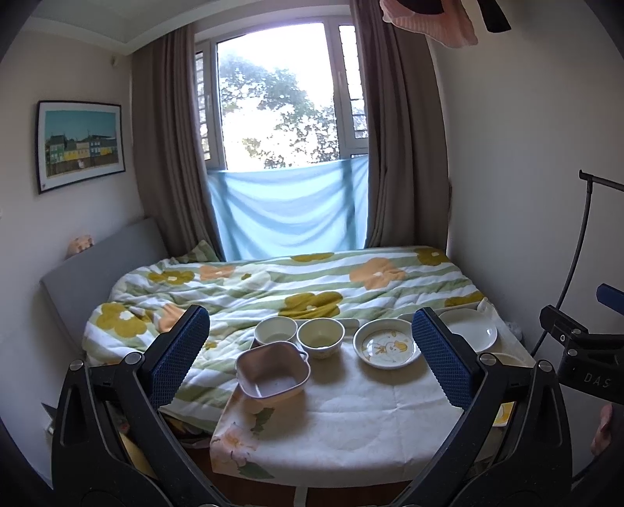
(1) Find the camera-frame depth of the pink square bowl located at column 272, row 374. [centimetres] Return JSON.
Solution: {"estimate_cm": 46.8}
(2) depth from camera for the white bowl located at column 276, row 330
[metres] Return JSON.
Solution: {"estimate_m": 0.576}
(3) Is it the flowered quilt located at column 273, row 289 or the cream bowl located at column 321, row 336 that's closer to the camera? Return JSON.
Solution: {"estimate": "cream bowl"}
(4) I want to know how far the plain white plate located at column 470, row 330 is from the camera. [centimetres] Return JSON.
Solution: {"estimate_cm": 50.7}
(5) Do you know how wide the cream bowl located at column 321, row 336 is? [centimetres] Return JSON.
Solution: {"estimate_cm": 11.2}
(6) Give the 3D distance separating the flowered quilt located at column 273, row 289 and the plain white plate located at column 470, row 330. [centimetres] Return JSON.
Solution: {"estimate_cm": 92.2}
